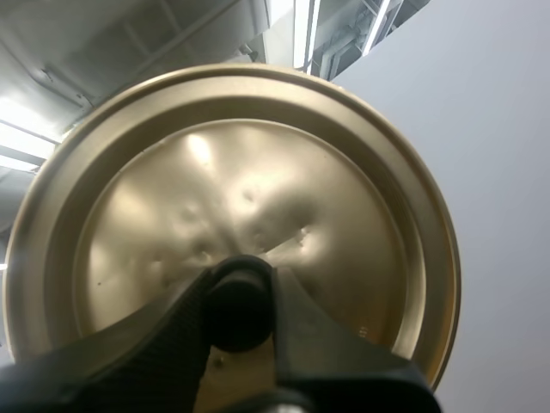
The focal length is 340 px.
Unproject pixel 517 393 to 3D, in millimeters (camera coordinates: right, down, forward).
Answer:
(285, 226, 398)

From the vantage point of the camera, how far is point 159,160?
5.99 inches

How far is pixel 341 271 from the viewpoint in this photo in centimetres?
15.2

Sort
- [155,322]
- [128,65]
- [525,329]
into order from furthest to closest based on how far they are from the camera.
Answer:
1. [128,65]
2. [525,329]
3. [155,322]

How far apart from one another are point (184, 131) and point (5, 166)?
2.224m

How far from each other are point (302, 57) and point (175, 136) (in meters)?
2.773

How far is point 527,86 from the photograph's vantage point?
42.8 cm

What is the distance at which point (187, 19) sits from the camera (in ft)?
6.071

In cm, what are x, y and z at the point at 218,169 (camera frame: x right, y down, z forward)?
(-2.8, -1.6, 15.3)

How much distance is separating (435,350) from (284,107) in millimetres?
125

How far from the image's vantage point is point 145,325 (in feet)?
0.255

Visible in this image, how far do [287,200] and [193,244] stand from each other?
0.152 feet

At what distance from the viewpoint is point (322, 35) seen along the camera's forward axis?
10.148 feet

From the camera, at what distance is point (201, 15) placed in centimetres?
188.7

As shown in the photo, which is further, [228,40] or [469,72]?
[228,40]

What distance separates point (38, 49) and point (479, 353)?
74.00 inches

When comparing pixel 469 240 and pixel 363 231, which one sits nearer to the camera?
pixel 363 231

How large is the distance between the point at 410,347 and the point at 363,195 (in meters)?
0.070

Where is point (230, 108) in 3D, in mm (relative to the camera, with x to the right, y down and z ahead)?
(-23, -44, 152)

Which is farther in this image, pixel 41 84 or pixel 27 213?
pixel 41 84

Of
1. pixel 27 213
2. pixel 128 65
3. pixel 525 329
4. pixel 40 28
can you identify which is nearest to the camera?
pixel 27 213

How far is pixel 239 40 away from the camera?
228.3 cm

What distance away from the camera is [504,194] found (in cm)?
41.7
